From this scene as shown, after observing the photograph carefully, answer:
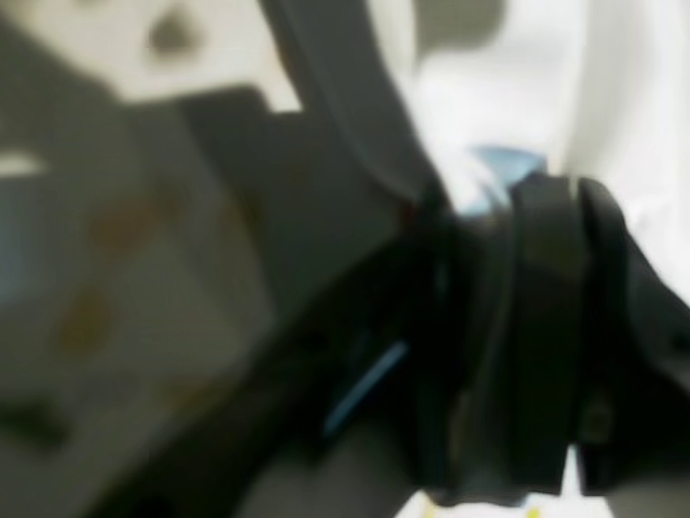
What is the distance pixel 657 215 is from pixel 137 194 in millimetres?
88

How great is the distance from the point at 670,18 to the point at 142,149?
3.43 inches

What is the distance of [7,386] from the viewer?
0.350 ft

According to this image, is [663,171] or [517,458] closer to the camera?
[517,458]

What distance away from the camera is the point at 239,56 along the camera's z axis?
10.6 cm

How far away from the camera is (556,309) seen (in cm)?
9.0

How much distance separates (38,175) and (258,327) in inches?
1.35

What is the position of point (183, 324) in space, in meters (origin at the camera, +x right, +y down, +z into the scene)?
(-0.022, 0.009, 0.111)

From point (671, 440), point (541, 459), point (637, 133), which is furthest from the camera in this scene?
point (637, 133)

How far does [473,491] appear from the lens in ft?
0.333

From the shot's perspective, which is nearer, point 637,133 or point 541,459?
point 541,459

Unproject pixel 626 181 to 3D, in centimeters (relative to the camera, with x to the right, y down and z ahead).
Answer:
(5.0, -1.4, 12.7)

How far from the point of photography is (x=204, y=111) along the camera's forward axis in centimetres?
10.7

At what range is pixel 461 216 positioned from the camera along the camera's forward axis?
0.351ft

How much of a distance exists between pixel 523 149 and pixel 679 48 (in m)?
0.036

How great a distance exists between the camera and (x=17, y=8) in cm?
9.8

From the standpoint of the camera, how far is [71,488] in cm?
11.1

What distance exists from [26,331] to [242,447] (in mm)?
45

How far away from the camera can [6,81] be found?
0.099 m

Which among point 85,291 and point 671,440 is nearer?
point 671,440

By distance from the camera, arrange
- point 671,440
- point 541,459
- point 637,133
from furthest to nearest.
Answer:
point 637,133
point 541,459
point 671,440

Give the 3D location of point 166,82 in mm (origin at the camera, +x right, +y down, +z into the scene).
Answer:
(-22, -23, 104)

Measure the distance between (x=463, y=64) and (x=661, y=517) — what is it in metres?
0.071
